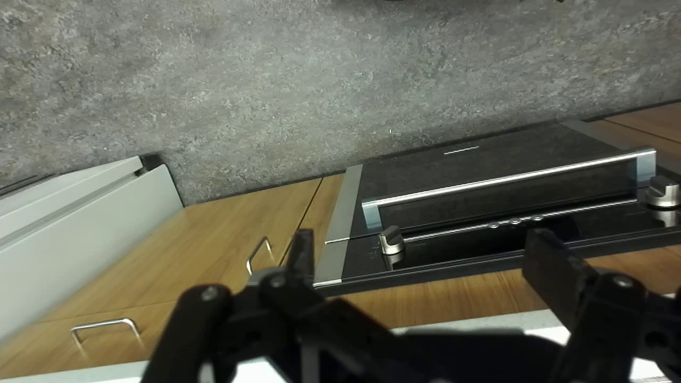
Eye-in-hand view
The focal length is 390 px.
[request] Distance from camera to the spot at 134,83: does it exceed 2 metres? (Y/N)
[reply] N
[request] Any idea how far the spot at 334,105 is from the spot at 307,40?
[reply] My estimate is 0.21 metres.
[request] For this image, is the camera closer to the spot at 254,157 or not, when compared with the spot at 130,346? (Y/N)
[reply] N
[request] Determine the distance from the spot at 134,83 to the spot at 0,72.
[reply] Estimated: 0.50 metres.
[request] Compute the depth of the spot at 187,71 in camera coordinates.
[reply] Looks like 1.27 metres.
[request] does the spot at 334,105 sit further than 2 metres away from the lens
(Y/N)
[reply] N
